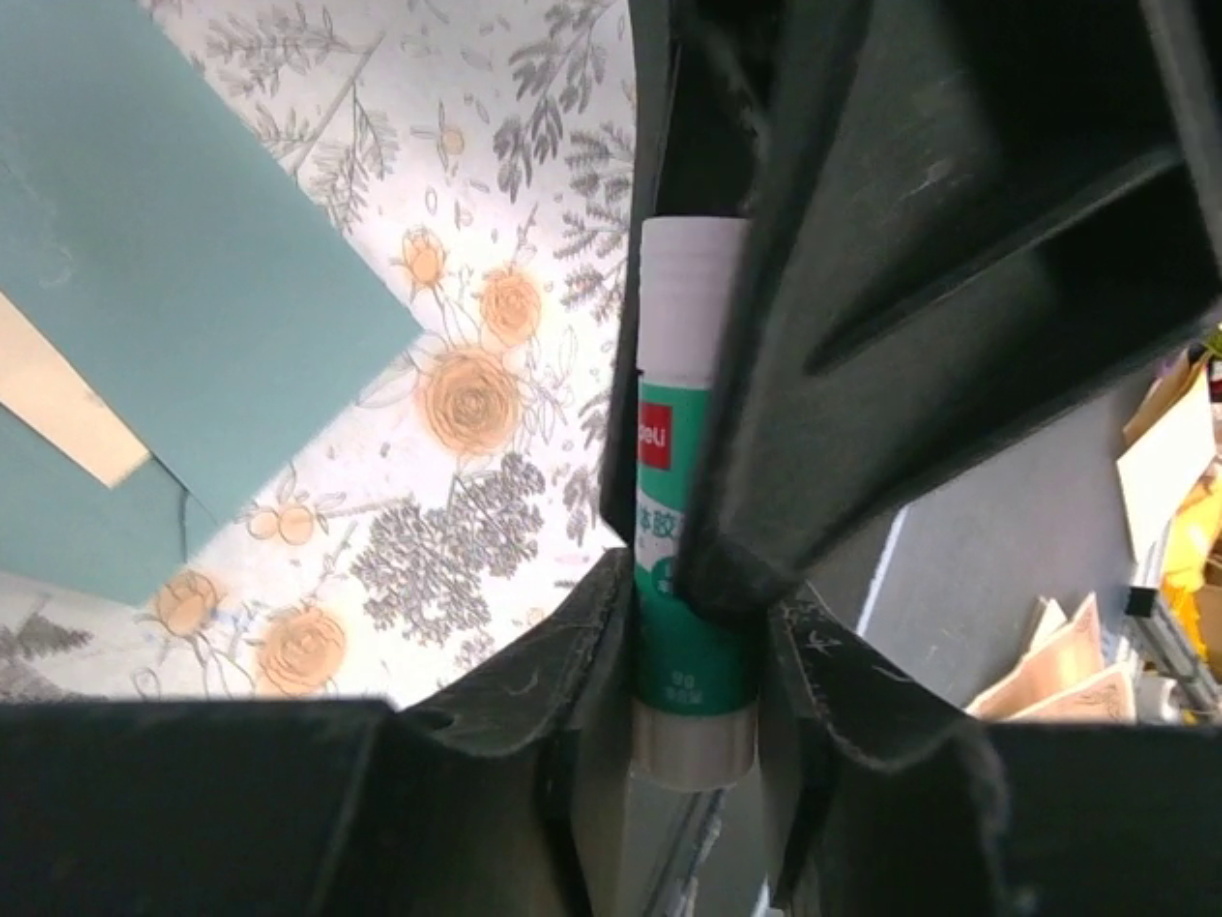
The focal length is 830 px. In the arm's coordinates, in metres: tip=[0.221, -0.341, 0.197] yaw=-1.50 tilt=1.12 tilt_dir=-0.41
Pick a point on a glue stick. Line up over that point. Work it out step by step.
Glue stick: pixel (695, 656)
Going straight down, the gripper lands at: (325, 536)
Offset right in the picture ≈ -0.022 m (measured in the arm's xy plane; from this camera angle, the point appears right of the landing spot)
Offset up in the picture ≈ -0.010 m
Picture right, in the arm's axes = (cos(yaw), sin(yaw)) = (cos(-1.50), sin(-1.50)) = (0.071, -0.997)
Picture up, in the arm's axes = (-sin(yaw), cos(yaw)) = (0.997, 0.071)
Move = offset right * picture right + offset up * picture up = -0.022 * (0.071, -0.997) + (-0.010) * (0.997, 0.071) = (-0.012, 0.021) m
New position = tip + move = (0.221, -0.341) + (-0.012, 0.021) = (0.209, -0.320) m
Distance to move = sqrt((-0.012)^2 + 0.021^2) = 0.024 m
Lined up already (within 0.02 m)? 0.024 >= 0.02, so no
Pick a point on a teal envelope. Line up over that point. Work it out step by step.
Teal envelope: pixel (68, 151)
Going straight down, the gripper lands at: (325, 536)
Offset right in the picture ≈ -0.076 m
Offset up in the picture ≈ 0.109 m
Picture right, in the arm's axes = (cos(yaw), sin(yaw)) = (cos(-1.50), sin(-1.50)) = (0.071, -0.997)
Picture up, in the arm's axes = (-sin(yaw), cos(yaw)) = (0.997, 0.071)
Move = offset right * picture right + offset up * picture up = -0.076 * (0.071, -0.997) + 0.109 * (0.997, 0.071) = (0.103, 0.084) m
New position = tip + move = (0.221, -0.341) + (0.103, 0.084) = (0.324, -0.257) m
Distance to move = sqrt(0.103^2 + 0.084^2) = 0.133 m
Lined up already (within 0.02 m)? 0.133 >= 0.02, so no
